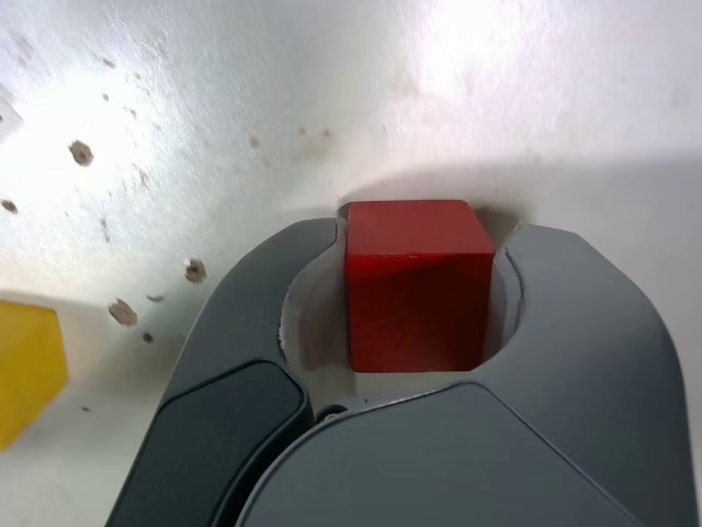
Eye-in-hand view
Relative to the camera, is the spot at pixel 561,142 farther off than the red cube located at 418,286? Answer: yes
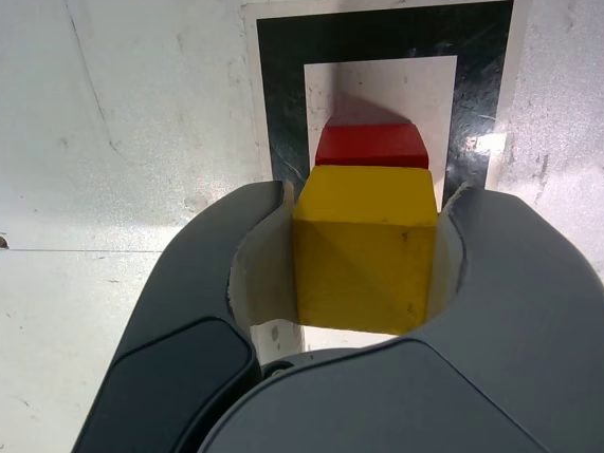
Relative to the camera, is the red cube located at 370,146 farther off than the yellow cube located at 366,256? Answer: yes
